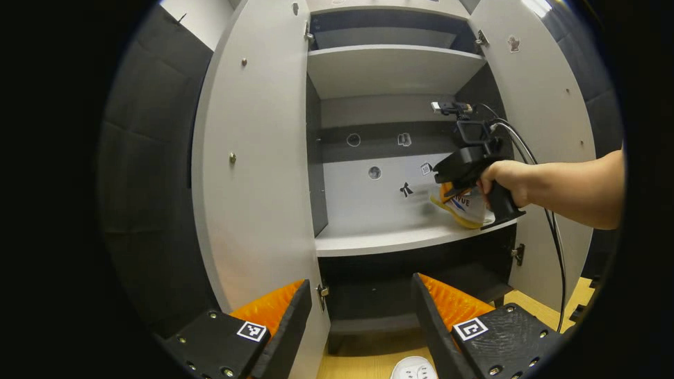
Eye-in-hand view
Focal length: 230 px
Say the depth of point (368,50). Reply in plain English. From the lens, point (368,50) is about 0.404 metres away.
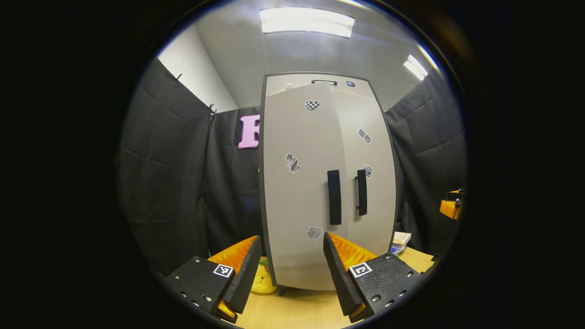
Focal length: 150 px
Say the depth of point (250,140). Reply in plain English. From the lens, point (250,140) is about 1.245 metres away.
